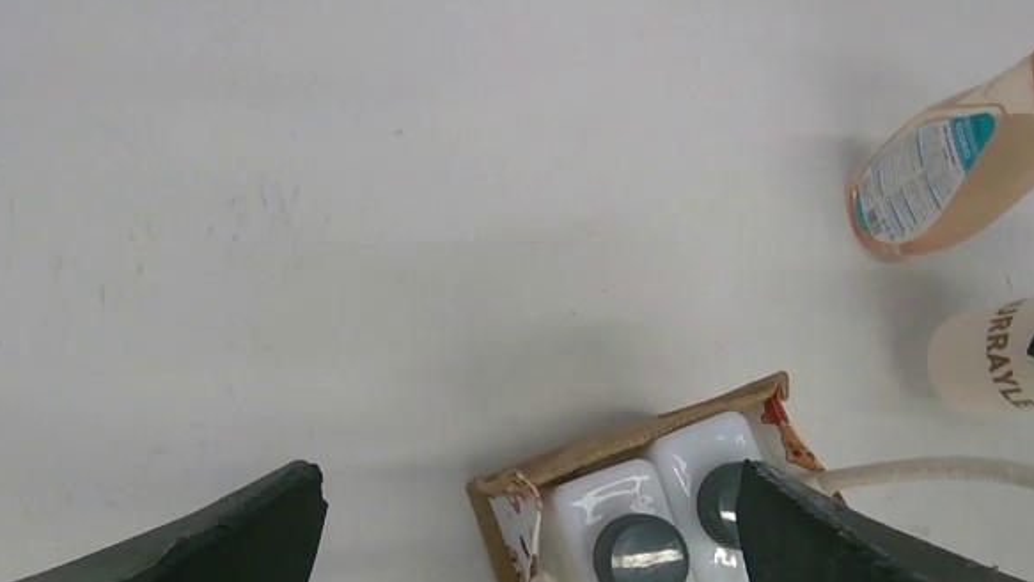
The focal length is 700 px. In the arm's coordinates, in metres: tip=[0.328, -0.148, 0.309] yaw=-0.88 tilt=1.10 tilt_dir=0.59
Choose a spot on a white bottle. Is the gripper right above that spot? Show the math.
White bottle: at (614, 552)
Going straight down, the gripper lands at: (440, 517)
Error right in the picture ≈ 0.054 m
Error up in the picture ≈ -0.018 m
Picture right, in the arm's axes = (cos(yaw), sin(yaw)) = (cos(-0.88), sin(-0.88)) = (0.637, -0.771)
Picture up, in the arm's axes = (-sin(yaw), cos(yaw)) = (0.771, 0.637)
Move = error right · picture right + error up · picture up = 0.054 · (0.637, -0.771) + (-0.018) · (0.771, 0.637) = (0.021, -0.053) m
New position = tip + move = (0.328, -0.148) + (0.021, -0.053) = (0.349, -0.201) m
Distance to move = √(0.021² + (-0.053)²) = 0.057 m
Lined up (within 0.02 m)? 0.057 ≥ 0.02, so no
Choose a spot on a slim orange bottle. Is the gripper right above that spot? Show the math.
Slim orange bottle: at (965, 160)
Going straight down, the gripper lands at: (440, 517)
Error right in the picture ≈ 0.293 m
Error up in the picture ≈ 0.209 m
Picture right, in the arm's axes = (cos(yaw), sin(yaw)) = (cos(-0.88), sin(-0.88)) = (0.637, -0.771)
Picture up, in the arm's axes = (-sin(yaw), cos(yaw)) = (0.771, 0.637)
Move = error right · picture right + error up · picture up = 0.293 · (0.637, -0.771) + 0.209 · (0.771, 0.637) = (0.348, -0.093) m
New position = tip + move = (0.328, -0.148) + (0.348, -0.093) = (0.676, -0.241) m
Distance to move = √(0.348² + (-0.093)²) = 0.360 m
Lined up (within 0.02 m)? 0.360 ≥ 0.02, so no
